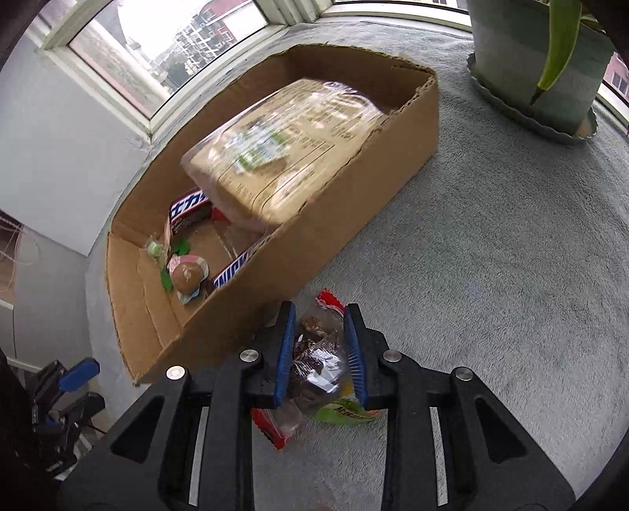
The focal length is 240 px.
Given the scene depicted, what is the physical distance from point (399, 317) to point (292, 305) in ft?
0.18

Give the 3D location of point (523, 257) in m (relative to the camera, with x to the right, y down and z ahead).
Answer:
(0.119, 0.005, 0.101)

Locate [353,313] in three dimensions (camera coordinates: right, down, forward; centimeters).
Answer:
(1.8, 3.0, 10.8)

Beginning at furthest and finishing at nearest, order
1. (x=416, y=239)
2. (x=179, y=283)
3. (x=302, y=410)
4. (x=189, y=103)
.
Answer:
1. (x=189, y=103)
2. (x=179, y=283)
3. (x=416, y=239)
4. (x=302, y=410)

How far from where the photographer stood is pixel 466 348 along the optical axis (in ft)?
0.33

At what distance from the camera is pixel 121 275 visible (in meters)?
0.16

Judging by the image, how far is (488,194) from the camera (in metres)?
0.12

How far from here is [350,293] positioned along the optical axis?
5.29 inches

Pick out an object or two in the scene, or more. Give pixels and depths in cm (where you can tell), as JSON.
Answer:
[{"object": "cardboard box", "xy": [275, 275], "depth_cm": 10.9}, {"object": "clear-wrapped brown snack packet", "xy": [315, 354]}]

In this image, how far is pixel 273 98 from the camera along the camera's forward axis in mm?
129

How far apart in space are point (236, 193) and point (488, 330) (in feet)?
0.47

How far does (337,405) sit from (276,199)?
0.317 ft

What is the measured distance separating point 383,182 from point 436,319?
0.08 m

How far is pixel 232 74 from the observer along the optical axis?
34.4cm

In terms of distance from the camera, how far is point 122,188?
351 mm

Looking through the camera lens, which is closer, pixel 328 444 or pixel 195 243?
pixel 328 444

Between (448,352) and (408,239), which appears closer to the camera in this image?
(448,352)

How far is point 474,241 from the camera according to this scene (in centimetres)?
11.6
